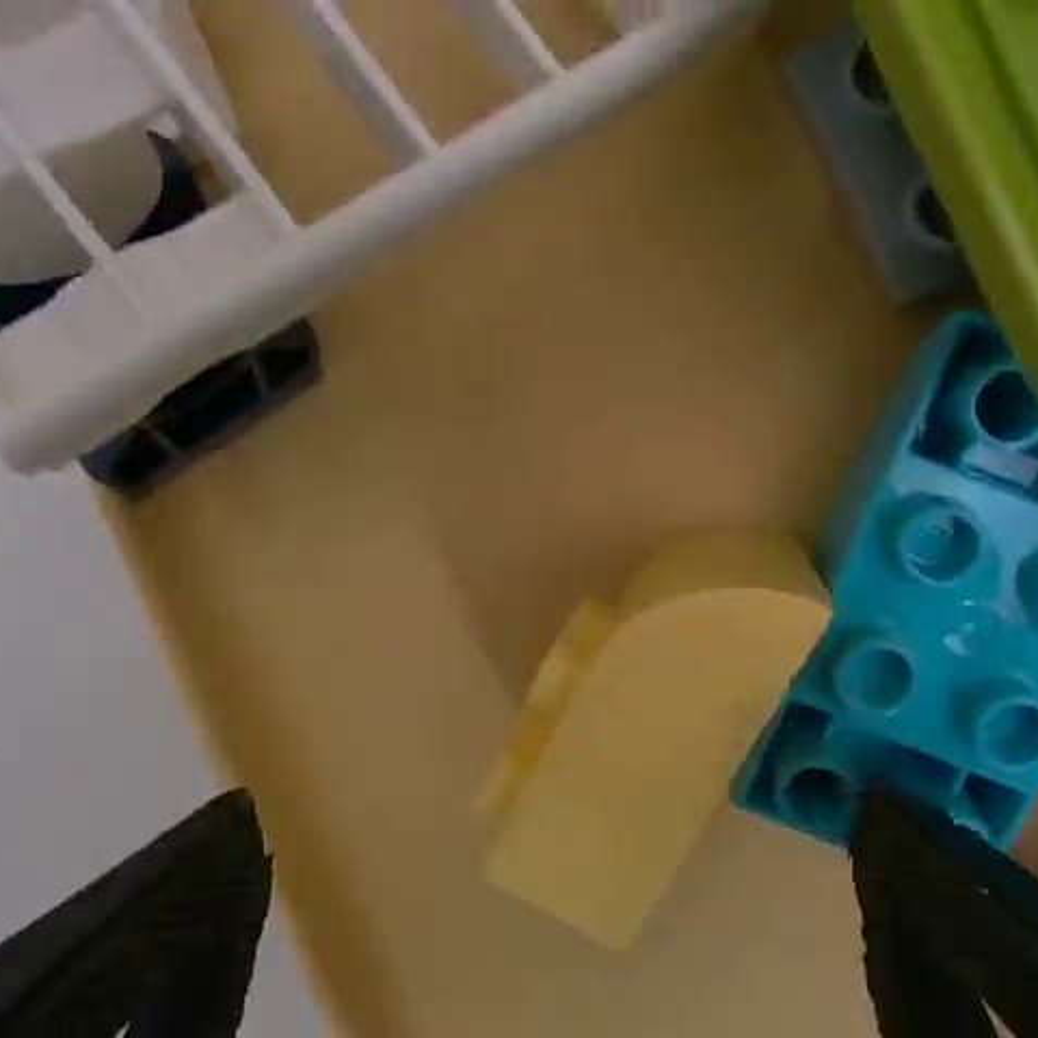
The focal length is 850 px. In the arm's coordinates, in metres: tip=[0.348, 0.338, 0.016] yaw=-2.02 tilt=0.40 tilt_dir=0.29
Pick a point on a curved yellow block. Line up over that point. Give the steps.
Curved yellow block: at (651, 747)
Spot straight below the gripper: (574, 808)
Error right in the image ≈ 0.009 m
Error up in the image ≈ 0.009 m
Image right, in the arm's axes = (cos(yaw), sin(yaw)) = (cos(-2.02), sin(-2.02)) = (-0.434, -0.901)
Image up, in the arm's axes = (-sin(yaw), cos(yaw)) = (0.901, -0.434)
Move = error right × image right + error up × image up = 0.009 × (-0.434, -0.901) + 0.009 × (0.901, -0.434) = (0.004, -0.012) m
New position = tip + move = (0.348, 0.338) + (0.004, -0.012) = (0.352, 0.326) m
Length of the move = √(0.004² + (-0.012)²) = 0.013 m
Already lined up (within 0.02 m)? 0.013 < 0.02, so yes
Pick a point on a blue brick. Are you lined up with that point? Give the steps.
Blue brick: at (991, 587)
Spot straight below the gripper: (574, 808)
Error right in the image ≈ 0.046 m
Error up in the image ≈ 0.027 m
Image right, in the arm's axes = (cos(yaw), sin(yaw)) = (cos(-2.02), sin(-2.02)) = (-0.434, -0.901)
Image up, in the arm's axes = (-sin(yaw), cos(yaw)) = (0.901, -0.434)
Move = error right × image right + error up × image up = 0.046 × (-0.434, -0.901) + 0.027 × (0.901, -0.434) = (0.004, -0.053) m
New position = tip + move = (0.348, 0.338) + (0.004, -0.053) = (0.352, 0.285) m
Length of the move = √(0.004² + (-0.053)²) = 0.053 m
Lined up (within 0.02 m)? 0.053 ≥ 0.02, so no
